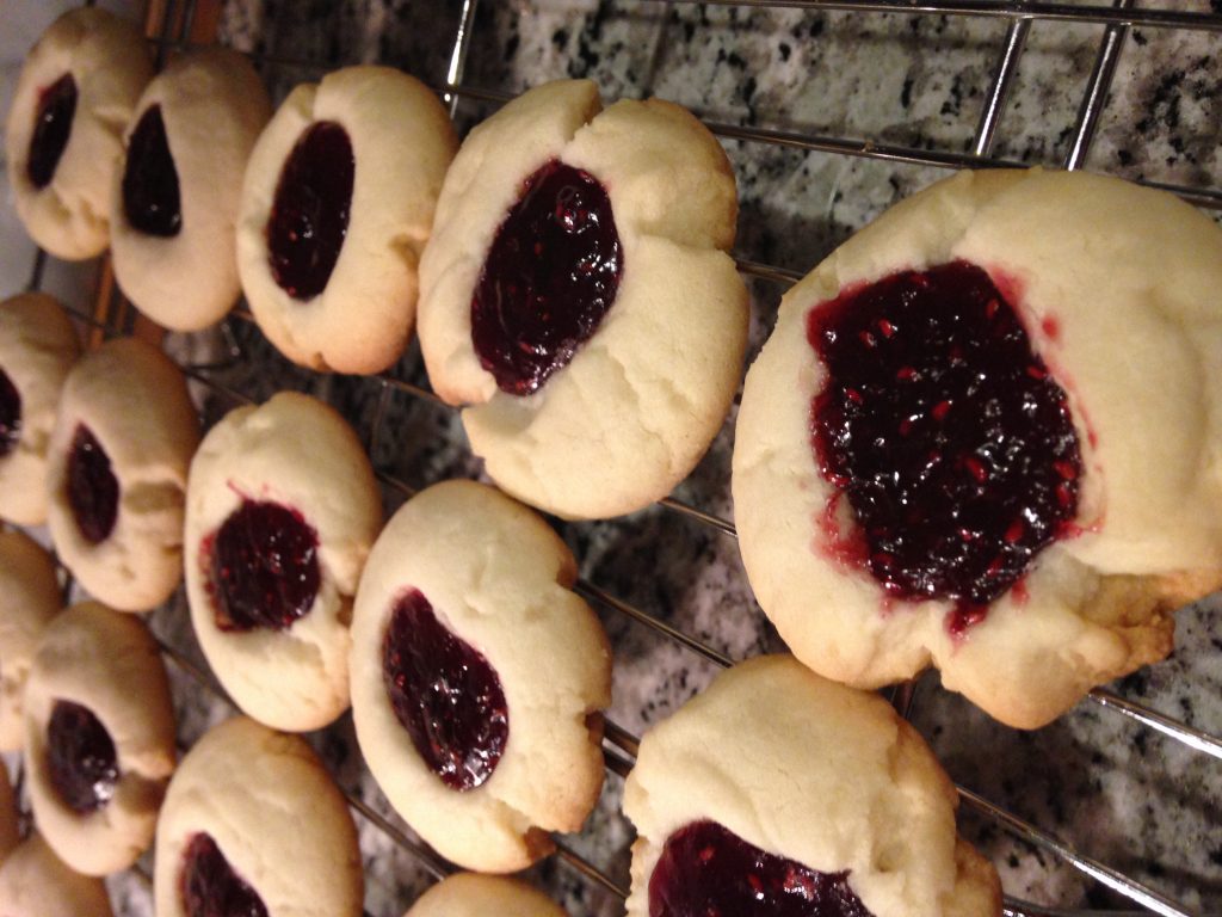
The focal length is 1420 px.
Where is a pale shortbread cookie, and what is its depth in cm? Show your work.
Pixel: (643, 330)
Opposite edges: (592, 85), (599, 517)
Size in the image = sqrt((599 - 592)^2 + (517 - 85)^2) = 432 px
Physical size ≈ 5.0 cm
Distance = focal length * physical size / size in the image = 1420 * 5.0 / 432 = 16.4 cm
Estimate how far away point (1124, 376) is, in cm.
13.4
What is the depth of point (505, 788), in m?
0.174
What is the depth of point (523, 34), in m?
0.208
